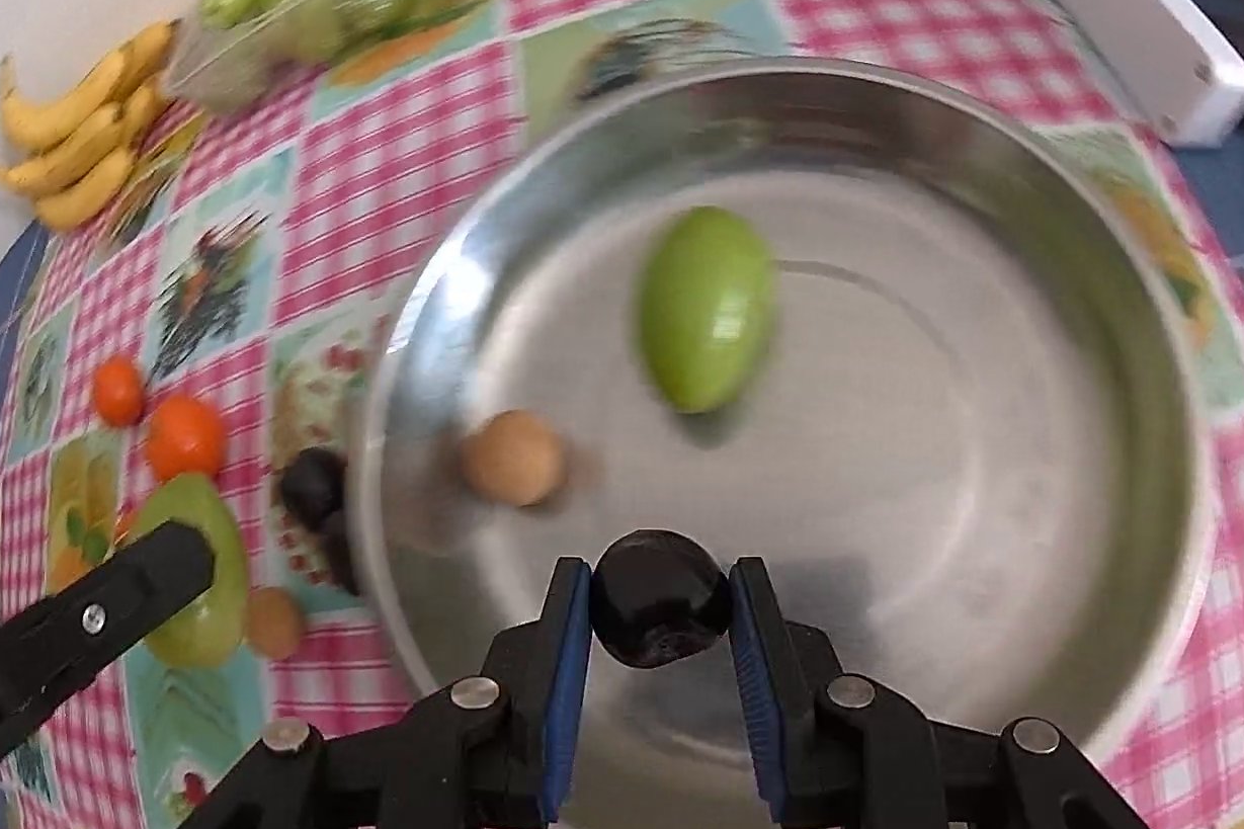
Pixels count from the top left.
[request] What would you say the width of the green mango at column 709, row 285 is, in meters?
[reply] 0.037 meters
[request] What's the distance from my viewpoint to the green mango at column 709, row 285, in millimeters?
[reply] 153 millimeters
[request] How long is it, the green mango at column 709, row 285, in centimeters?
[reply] 5.5 centimeters
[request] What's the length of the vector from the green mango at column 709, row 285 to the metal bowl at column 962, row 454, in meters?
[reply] 0.085 meters
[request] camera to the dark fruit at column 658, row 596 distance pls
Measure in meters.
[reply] 0.110 meters
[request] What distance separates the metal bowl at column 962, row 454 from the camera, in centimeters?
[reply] 15.9 centimeters
